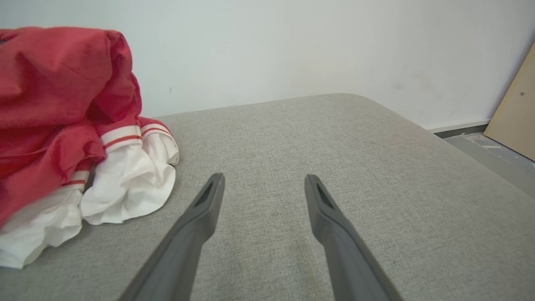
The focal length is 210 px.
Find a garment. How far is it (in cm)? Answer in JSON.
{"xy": [50, 83], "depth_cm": 13.8}
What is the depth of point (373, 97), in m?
0.69
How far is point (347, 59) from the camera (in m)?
0.60
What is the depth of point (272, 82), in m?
0.59
